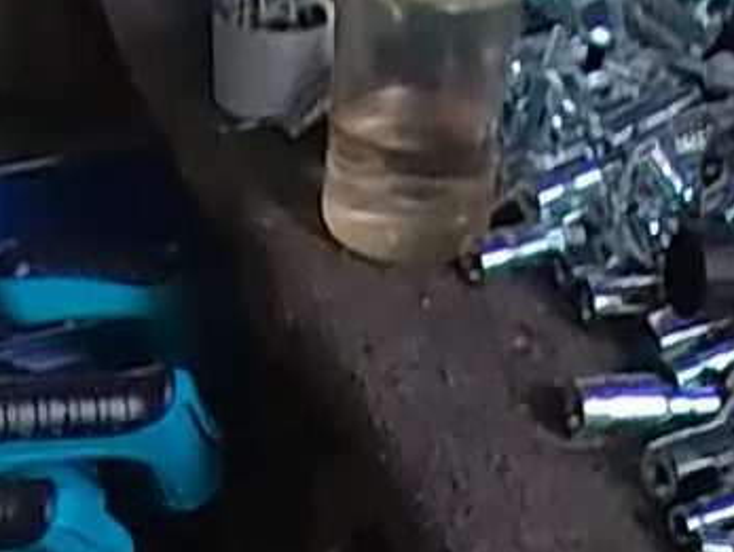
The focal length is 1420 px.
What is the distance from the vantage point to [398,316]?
54.5 cm

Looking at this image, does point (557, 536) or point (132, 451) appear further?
point (132, 451)

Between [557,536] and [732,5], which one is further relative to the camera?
[732,5]

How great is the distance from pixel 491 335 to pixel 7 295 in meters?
0.312

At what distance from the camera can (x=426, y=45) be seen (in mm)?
566

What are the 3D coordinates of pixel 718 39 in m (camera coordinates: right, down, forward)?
(0.165, -0.111, 0.664)

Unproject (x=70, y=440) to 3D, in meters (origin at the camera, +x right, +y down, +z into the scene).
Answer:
(-0.125, 0.070, 0.603)

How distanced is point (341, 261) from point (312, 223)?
5.0 cm

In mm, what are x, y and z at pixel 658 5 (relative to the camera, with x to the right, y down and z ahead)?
(144, -133, 697)

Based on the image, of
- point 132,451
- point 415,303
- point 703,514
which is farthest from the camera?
point 132,451

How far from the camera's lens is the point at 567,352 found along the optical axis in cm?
52.9

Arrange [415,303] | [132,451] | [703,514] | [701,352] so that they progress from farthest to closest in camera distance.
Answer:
1. [132,451]
2. [415,303]
3. [701,352]
4. [703,514]

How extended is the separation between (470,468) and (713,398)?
89mm

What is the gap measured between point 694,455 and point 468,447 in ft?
0.245

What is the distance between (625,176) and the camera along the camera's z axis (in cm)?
56.6

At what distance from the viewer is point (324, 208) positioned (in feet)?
1.970

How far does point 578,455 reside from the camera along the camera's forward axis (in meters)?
0.476

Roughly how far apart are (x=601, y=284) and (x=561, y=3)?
0.638 feet

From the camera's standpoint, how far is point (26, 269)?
72.7 centimetres

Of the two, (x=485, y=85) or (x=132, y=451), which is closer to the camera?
(x=485, y=85)

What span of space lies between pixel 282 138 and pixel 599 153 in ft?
0.511

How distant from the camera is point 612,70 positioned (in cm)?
70.2

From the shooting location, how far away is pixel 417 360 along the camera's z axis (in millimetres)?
523
